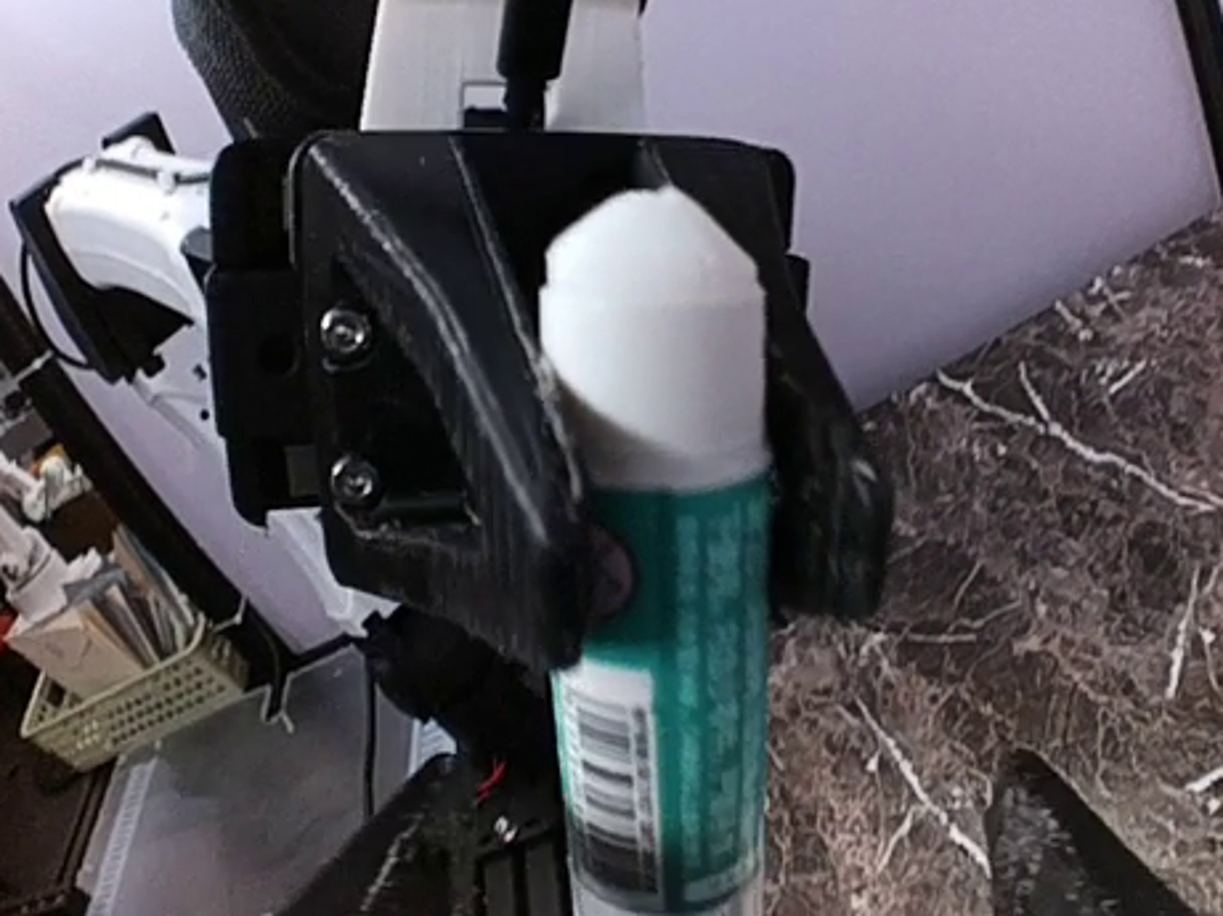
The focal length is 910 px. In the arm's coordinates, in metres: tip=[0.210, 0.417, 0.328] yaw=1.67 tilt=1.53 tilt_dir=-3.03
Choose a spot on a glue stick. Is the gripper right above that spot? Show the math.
Glue stick: pixel (651, 298)
Where the gripper would land: (731, 801)
Gap right in the picture ≈ 0.015 m, after correcting for the viewing angle (in raw pixels, the point is left of the landing spot)
Gap up in the picture ≈ 0.011 m
Picture right, in the arm's axes = (cos(yaw), sin(yaw)) = (cos(1.67), sin(1.67)) = (-0.099, 0.995)
Picture up, in the arm's axes = (-sin(yaw), cos(yaw)) = (-0.995, -0.099)
Move = gap right × picture right + gap up × picture up = 0.015 × (-0.099, 0.995) + 0.011 × (-0.995, -0.099) = (-0.012, 0.014) m
Target = tip + move = (0.210, 0.417) + (-0.012, 0.014) = (0.198, 0.431) m
Length of the move = √((-0.012)² + 0.014²) = 0.018 m
Lined up (within 0.02 m)? 0.018 < 0.02, so yes
